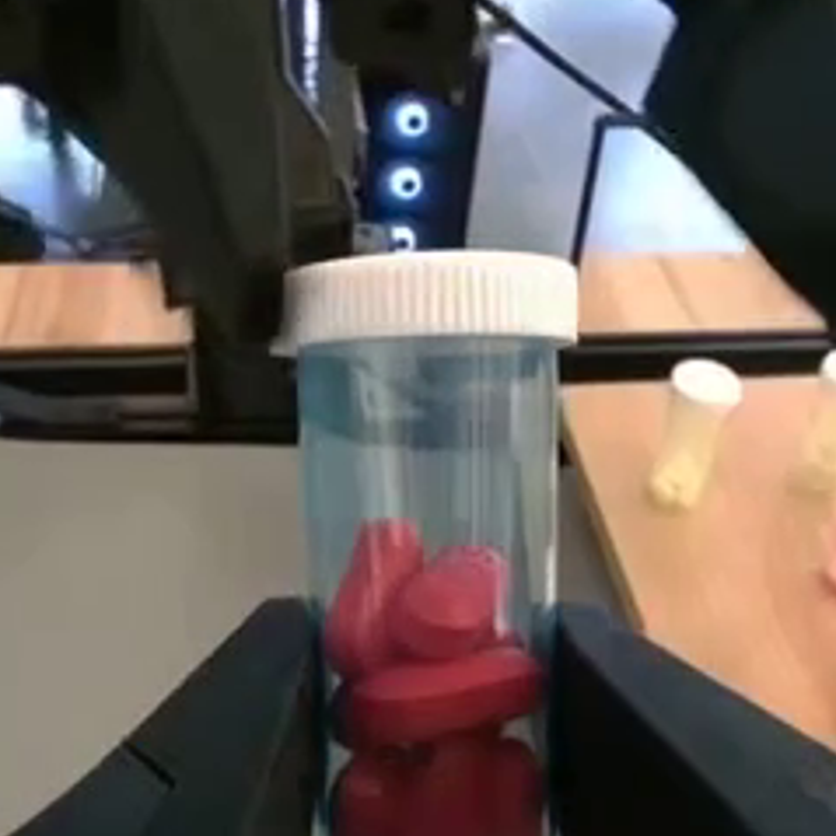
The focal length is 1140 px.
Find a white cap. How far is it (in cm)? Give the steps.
Position in the image: (397, 295)
Edges: (286, 304), (577, 293)
Apparent size = √((577 − 286)² + (304 − 293)²) = 291 px
Physical size ≈ 2.4 cm
Distance = focal length × physical size / apparent size = 1140 × 2.4 / 291 = 9.4 cm
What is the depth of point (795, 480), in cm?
49.2
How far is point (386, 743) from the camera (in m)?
0.091
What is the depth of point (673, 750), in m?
0.077
